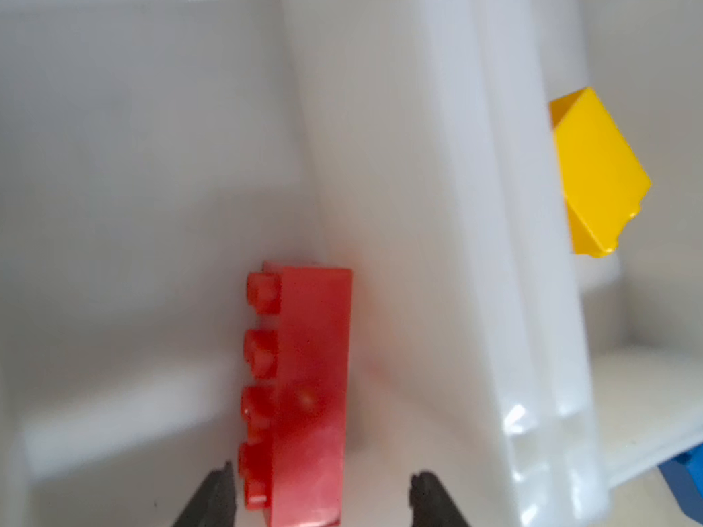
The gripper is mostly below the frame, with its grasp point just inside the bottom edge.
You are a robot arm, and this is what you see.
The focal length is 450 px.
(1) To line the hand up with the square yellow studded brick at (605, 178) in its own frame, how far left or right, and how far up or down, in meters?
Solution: 0.087 meters to the right / 0.042 meters up
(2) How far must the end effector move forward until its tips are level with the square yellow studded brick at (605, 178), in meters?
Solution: 0.070 meters
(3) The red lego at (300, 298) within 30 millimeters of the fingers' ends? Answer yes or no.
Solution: no
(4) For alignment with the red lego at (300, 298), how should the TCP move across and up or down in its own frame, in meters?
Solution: 0.006 meters to the left / 0.024 meters up
